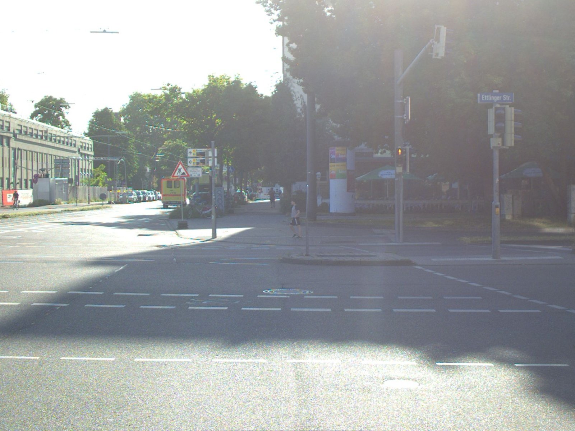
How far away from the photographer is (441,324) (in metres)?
15.0

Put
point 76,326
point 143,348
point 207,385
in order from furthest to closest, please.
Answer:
point 76,326, point 143,348, point 207,385

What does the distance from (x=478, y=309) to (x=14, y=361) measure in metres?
7.46

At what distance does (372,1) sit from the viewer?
156 ft

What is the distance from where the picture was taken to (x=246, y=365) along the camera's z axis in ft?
37.0

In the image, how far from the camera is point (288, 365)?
11.4 metres

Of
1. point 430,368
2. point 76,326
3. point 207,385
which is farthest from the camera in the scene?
point 76,326

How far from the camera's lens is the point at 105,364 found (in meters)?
11.2

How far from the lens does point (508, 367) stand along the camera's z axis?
1140cm

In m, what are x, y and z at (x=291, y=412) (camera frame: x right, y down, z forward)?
(0.03, 1.41, 8.87)

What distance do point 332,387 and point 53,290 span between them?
9454mm

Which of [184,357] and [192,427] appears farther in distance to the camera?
[184,357]

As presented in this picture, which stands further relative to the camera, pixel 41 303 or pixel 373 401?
pixel 41 303

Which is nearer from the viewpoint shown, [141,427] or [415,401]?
[141,427]

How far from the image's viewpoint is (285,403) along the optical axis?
937 cm

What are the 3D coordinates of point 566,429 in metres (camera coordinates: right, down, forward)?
(1.92, 1.47, 8.47)

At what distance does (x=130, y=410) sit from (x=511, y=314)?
826 centimetres

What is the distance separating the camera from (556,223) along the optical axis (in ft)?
153

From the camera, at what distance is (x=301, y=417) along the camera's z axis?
28.5 feet

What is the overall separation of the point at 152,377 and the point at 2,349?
228 cm

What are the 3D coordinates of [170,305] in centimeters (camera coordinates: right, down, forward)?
(-160, 123, 1686)

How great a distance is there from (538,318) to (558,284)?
16.2 feet

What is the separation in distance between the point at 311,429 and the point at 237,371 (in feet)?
8.68
